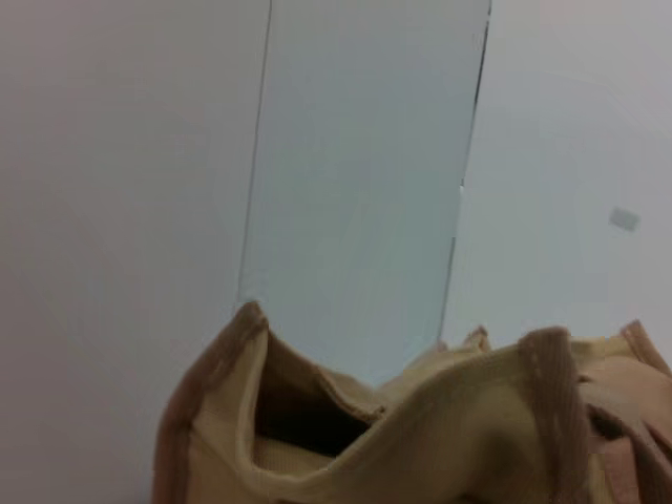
Prompt: is the spot at pixel (504, 142) more distant from the lens than the spot at pixel (357, 212)
True or false?
Response: True.

Prompt: What is the Euclidean distance between the spot at pixel (426, 42) and the spot at pixel (504, 142), in m? Digits only.
Response: 0.174

Prompt: distance camera the spot at pixel (560, 143)
Give it in m. Digits only.
Response: 0.767

Prompt: Distance of the spot at pixel (529, 74) from the lens, in m? Digits only.
Response: 0.777

Prompt: Give me the depth of the spot at pixel (426, 42). Give it in m. Digits only.
Response: 0.693

